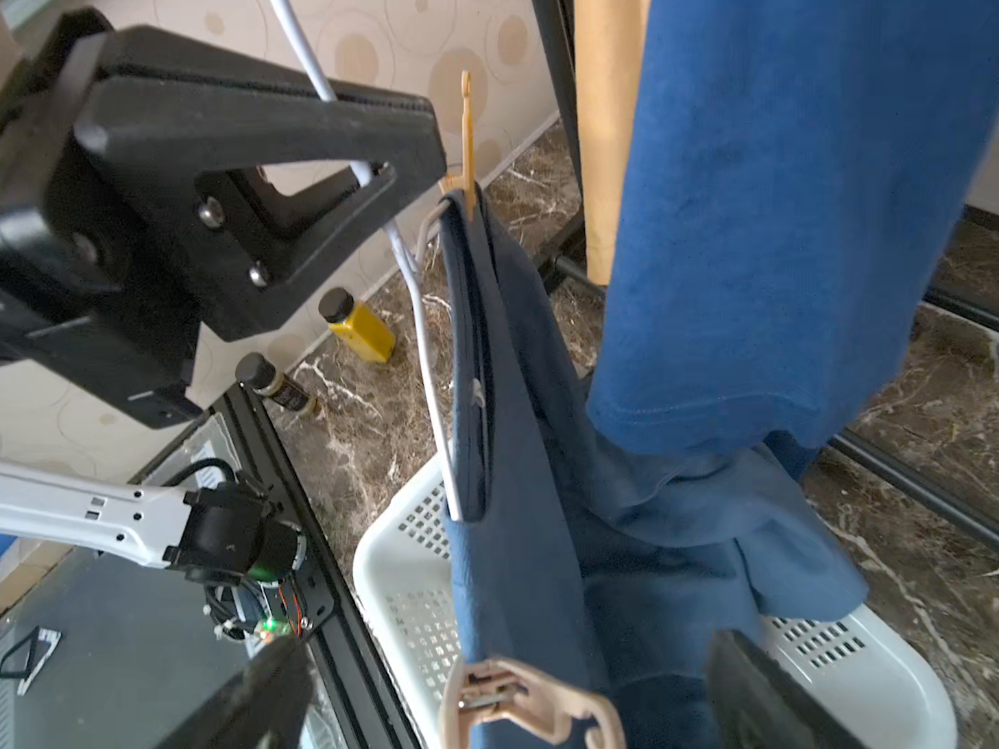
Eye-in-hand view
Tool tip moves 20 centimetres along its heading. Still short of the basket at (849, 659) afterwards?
No

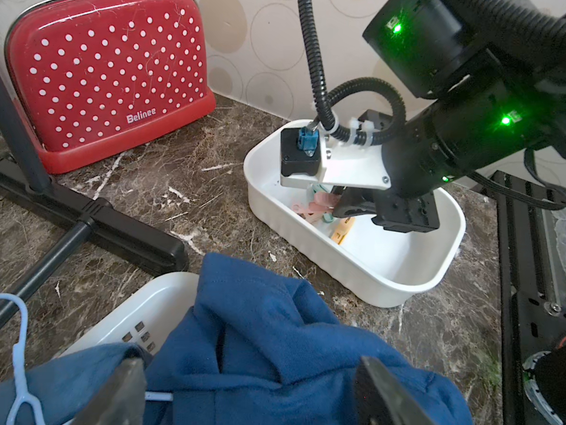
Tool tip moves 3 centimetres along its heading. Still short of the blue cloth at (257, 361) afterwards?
Yes

